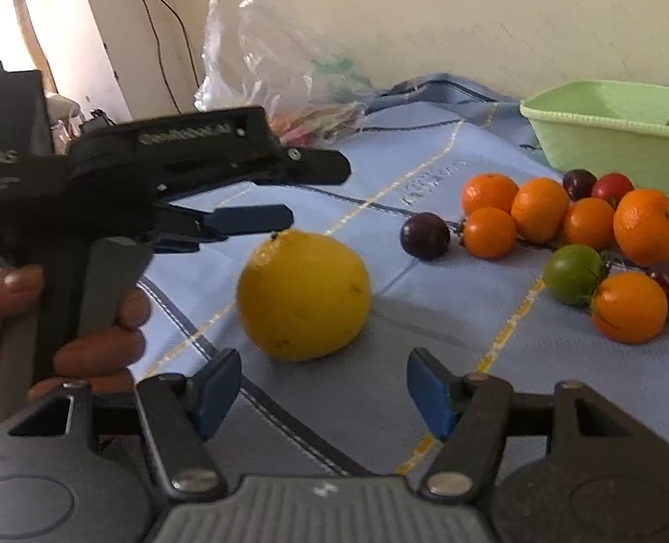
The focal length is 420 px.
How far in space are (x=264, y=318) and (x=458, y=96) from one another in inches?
16.48

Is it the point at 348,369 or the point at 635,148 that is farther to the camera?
the point at 635,148

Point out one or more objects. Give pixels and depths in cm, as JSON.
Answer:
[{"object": "large yellow citrus", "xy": [304, 295], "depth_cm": 18.9}, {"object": "light green basket", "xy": [627, 134], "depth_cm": 22.6}, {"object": "green tomato", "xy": [575, 273], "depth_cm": 17.7}, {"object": "dark plum", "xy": [425, 235], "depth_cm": 24.6}]

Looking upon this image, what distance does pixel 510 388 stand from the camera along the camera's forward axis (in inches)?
3.57

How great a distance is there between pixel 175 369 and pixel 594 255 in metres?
0.233

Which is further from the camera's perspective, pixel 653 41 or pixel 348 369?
pixel 653 41

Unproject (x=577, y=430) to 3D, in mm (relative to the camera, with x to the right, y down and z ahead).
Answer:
(45, 29, 66)

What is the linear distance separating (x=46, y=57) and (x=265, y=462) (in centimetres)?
118.6

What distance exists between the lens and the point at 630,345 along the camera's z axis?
15.5 cm

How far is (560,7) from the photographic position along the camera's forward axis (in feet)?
1.146

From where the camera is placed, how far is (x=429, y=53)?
1.595 feet

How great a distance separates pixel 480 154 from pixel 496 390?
1.041 feet

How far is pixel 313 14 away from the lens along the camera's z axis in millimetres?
543

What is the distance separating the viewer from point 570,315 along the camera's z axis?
0.599 ft

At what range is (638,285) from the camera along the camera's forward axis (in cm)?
14.8

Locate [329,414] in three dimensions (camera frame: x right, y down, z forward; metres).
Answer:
(-0.002, 0.062, 0.180)

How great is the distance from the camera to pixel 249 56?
482mm

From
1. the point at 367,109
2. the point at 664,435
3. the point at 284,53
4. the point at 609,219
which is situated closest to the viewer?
the point at 664,435
